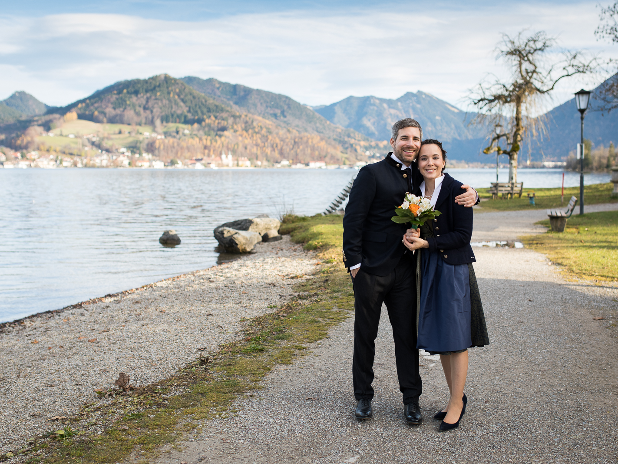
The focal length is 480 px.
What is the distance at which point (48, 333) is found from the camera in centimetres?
843

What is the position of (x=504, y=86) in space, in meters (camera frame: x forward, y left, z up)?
(33.22, -13.41, 9.96)

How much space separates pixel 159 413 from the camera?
4417 millimetres

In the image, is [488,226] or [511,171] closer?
[488,226]

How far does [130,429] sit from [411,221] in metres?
2.93

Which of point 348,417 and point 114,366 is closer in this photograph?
point 348,417

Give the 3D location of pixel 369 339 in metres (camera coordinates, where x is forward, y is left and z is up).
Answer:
(4.24, -0.53, -0.94)

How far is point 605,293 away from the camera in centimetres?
848

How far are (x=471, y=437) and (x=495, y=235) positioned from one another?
13.3 meters

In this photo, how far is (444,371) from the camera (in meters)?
4.13

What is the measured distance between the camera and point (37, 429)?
4363mm

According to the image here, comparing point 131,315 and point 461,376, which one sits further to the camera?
point 131,315

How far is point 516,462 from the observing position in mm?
3463

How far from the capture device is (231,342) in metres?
6.77

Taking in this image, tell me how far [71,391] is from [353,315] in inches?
163

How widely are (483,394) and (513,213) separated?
66.5 ft

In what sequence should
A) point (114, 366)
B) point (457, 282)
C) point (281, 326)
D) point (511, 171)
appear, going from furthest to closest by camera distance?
point (511, 171)
point (281, 326)
point (114, 366)
point (457, 282)

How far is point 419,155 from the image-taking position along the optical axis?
12.9ft

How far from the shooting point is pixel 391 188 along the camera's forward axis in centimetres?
397

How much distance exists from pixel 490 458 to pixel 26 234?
27301 mm

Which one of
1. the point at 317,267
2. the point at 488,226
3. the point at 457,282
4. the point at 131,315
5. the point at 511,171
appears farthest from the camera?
the point at 511,171

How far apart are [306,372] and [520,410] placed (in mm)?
2211

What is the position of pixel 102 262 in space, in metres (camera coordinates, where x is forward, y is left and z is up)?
(17.18, 7.36, -1.10)
